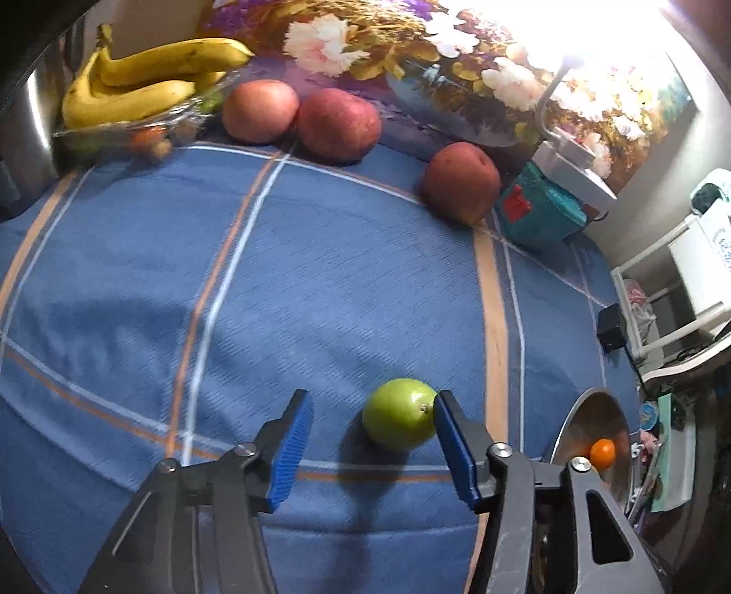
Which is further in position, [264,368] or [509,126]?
[509,126]

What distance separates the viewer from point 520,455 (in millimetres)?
71

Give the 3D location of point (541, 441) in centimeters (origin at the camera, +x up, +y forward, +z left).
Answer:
(-10.6, 19.9, -15.2)

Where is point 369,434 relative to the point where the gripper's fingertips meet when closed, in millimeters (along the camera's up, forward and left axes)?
(-24, 9, 0)

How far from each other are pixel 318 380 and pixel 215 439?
0.225ft

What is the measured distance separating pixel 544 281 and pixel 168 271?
36.5 cm

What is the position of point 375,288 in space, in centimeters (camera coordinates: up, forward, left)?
(2.3, 19.2, -0.4)

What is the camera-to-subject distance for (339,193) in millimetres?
215

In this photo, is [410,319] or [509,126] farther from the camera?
[509,126]

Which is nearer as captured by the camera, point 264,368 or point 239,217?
point 264,368

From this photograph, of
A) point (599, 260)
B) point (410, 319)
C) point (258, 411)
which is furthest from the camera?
point (599, 260)

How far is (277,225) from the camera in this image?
18.4 cm

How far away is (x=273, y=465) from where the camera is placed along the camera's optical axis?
71 mm

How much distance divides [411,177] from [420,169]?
0.029 m

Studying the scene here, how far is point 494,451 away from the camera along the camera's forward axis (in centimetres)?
7.5

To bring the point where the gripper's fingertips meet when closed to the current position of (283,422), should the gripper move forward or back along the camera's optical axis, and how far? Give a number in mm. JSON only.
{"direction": "back", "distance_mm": 37}

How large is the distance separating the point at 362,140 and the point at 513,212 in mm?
189

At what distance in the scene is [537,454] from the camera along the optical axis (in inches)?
7.61

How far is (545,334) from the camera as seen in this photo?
0.810 ft

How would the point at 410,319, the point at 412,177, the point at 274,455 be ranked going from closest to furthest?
the point at 274,455
the point at 410,319
the point at 412,177

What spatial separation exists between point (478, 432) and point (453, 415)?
13 millimetres

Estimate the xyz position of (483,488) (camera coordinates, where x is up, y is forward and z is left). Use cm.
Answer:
(-4.7, 6.4, -3.2)

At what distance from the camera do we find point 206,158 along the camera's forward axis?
18.3 cm

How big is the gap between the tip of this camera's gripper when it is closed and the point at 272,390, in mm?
56

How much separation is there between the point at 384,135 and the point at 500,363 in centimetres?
26.3

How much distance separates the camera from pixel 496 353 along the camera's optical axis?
0.210 m

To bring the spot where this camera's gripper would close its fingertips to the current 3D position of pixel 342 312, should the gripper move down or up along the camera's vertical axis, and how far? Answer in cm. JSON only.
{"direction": "up", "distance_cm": 4.1}
